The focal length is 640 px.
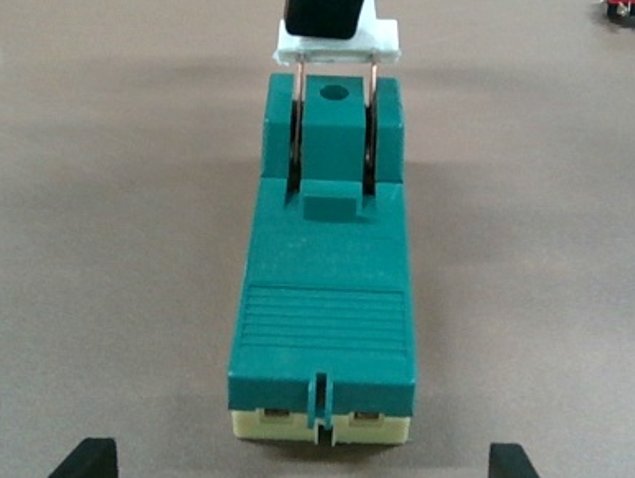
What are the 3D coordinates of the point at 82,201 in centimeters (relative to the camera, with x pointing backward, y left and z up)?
(-22.7, 8.2, 1.3)

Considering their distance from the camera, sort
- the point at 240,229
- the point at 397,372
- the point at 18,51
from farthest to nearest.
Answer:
the point at 18,51, the point at 240,229, the point at 397,372

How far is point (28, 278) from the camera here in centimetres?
20.1

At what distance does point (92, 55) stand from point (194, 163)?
9.8 centimetres

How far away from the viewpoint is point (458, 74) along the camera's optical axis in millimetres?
295

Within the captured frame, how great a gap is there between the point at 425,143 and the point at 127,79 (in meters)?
0.135

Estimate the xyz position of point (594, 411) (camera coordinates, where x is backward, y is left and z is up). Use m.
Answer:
(-0.170, -0.076, -0.047)

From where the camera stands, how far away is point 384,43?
19.9cm

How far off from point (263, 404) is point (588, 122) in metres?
0.199

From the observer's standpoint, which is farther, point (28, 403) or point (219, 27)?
point (219, 27)

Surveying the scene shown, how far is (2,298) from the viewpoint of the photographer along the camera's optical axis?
19.5 centimetres

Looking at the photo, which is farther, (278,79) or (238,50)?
(238,50)

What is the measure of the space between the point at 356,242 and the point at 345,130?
33mm

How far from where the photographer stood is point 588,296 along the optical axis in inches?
7.85

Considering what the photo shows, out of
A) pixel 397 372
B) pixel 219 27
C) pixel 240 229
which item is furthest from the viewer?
pixel 219 27

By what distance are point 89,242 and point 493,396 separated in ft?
0.448

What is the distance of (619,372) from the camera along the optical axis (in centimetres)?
17.9

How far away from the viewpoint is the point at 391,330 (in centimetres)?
15.2

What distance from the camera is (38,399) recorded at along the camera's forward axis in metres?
0.171

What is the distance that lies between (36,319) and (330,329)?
9.3 centimetres

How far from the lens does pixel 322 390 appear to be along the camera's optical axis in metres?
0.147

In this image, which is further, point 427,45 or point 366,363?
point 427,45

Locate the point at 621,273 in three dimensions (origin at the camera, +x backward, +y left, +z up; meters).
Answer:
(-0.207, -0.101, -0.011)
